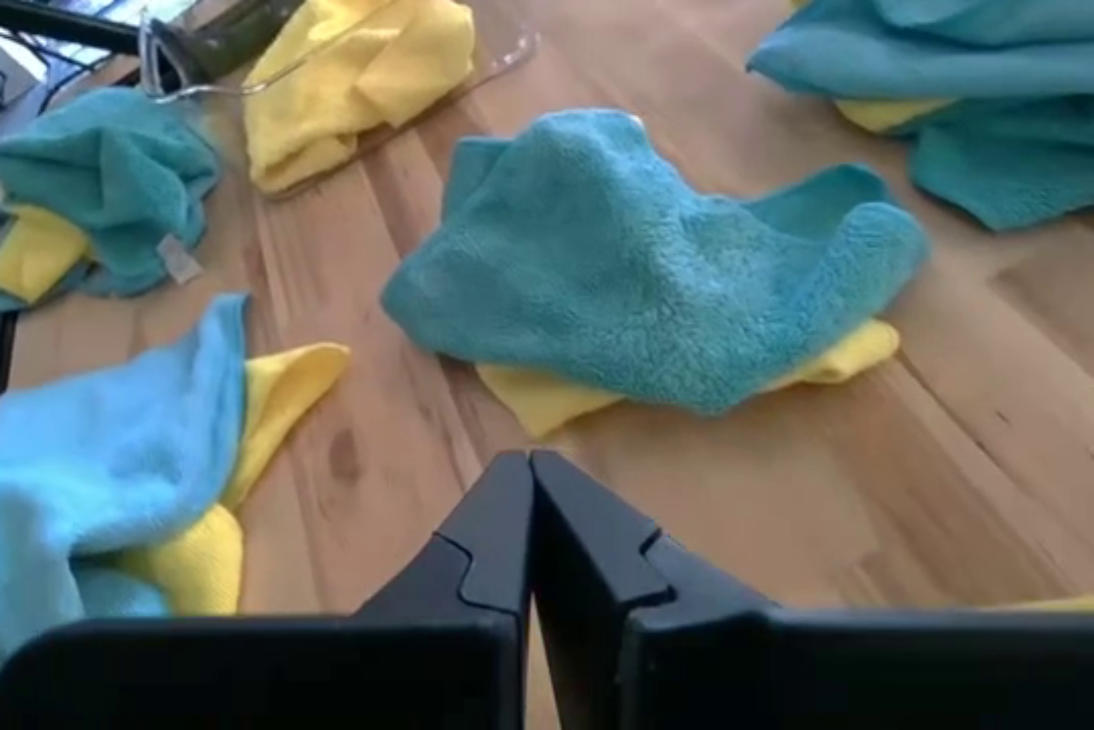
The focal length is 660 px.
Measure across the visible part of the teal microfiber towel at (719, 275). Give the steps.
Real size: about 20.5 cm
Edge pixels: (442, 213), (877, 311)
Apparent size = sqrt((877 - 442)^2 + (311 - 213)^2) = 446 px
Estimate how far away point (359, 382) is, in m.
0.364
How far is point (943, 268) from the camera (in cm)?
27.5
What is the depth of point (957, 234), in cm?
28.0
